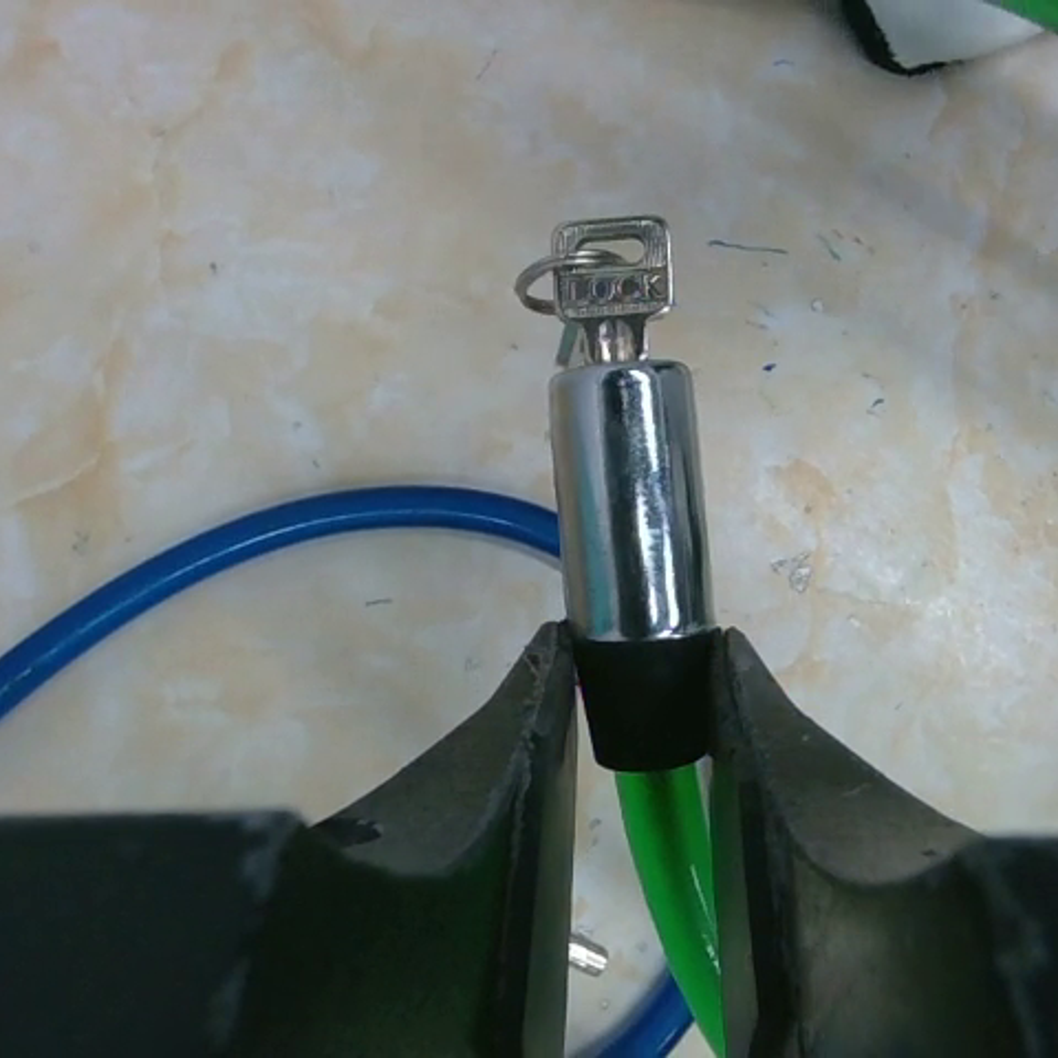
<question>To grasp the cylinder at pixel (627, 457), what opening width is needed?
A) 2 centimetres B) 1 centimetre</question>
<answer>A</answer>
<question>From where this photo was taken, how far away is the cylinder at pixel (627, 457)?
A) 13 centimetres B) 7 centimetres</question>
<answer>A</answer>
